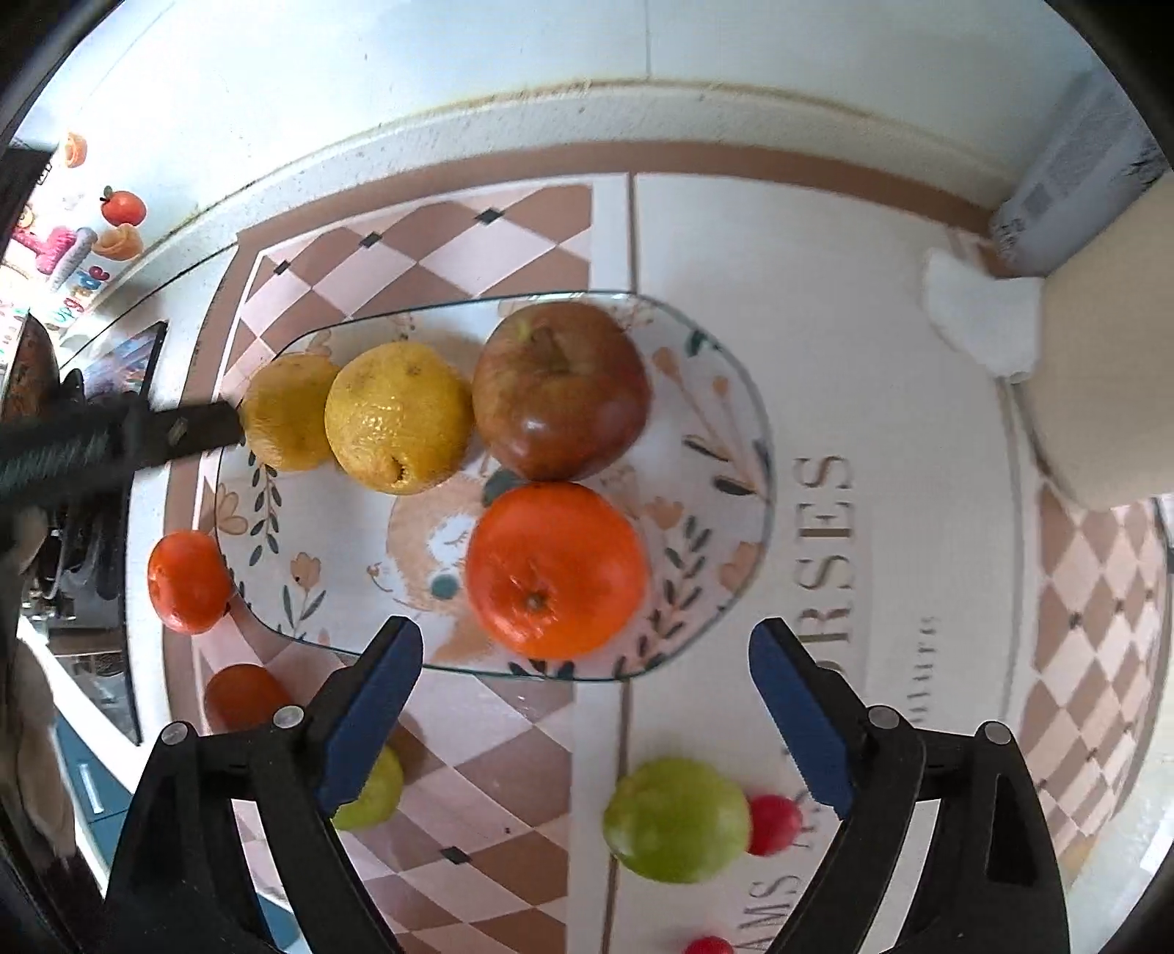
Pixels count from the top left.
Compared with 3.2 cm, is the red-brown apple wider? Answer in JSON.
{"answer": true}
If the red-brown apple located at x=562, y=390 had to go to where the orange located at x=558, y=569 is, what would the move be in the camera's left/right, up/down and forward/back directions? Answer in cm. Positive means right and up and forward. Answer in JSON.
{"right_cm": -0.1, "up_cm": -5.6, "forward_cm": -0.3}
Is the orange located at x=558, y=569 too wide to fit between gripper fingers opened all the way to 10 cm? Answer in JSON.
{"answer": false}
